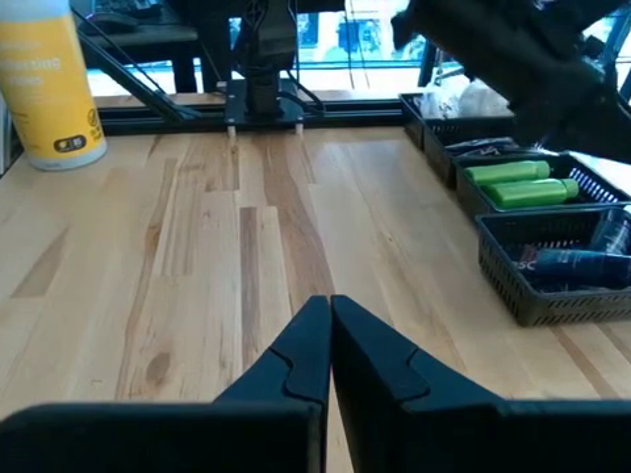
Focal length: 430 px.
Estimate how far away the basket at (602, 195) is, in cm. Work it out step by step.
Real span ≈ 15.8 cm
Edges: (456, 188), (603, 178)
Span in the image = sqrt((603 - 456)^2 + (188 - 178)^2) = 147 px
Distance from the camera = focal length * real span / span in the image = 430 * 15.8 / 147 = 46.2 cm
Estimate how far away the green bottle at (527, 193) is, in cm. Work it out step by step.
Real span ≈ 10.1 cm
Edges: (490, 197), (579, 189)
Span in the image = sqrt((579 - 490)^2 + (197 - 189)^2) = 89 px
Distance from the camera = focal length * real span / span in the image = 430 * 10.1 / 89 = 48.8 cm
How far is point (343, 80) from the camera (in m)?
3.34
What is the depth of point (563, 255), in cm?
36.7
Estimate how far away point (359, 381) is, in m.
0.08
